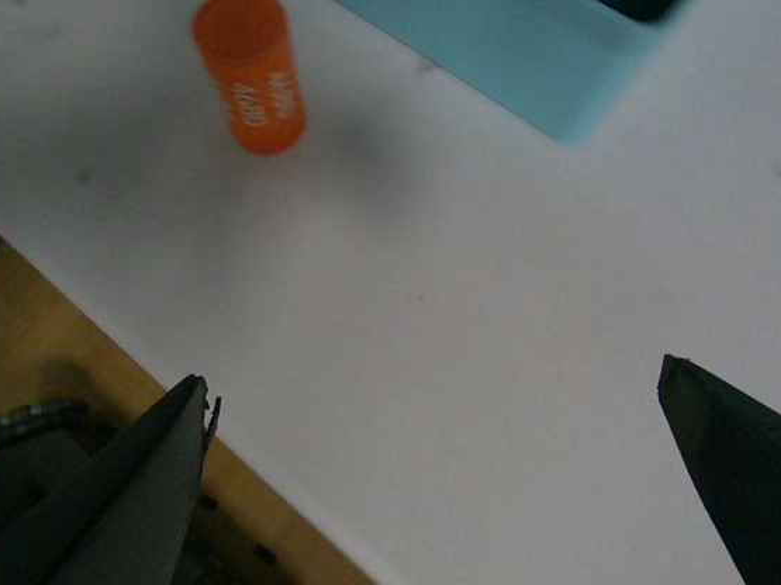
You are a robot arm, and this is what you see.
Suppose someone nudged the orange cylinder at (x=242, y=35) farther from the gripper. In the camera's view, would it shift right or left?
left
To spot the blue box at (x=549, y=51) near the end of an edge-to-edge sweep of the photo, should the sweep begin at the left or right edge?
left
If this photo were rotated a quarter turn anticlockwise, which part would the orange cylinder at (x=242, y=35) end up in, bottom or top?
bottom
Turning the photo upside down by flipping it top to bottom, on which side would the blue box at (x=549, y=51) appear, left or right?
right
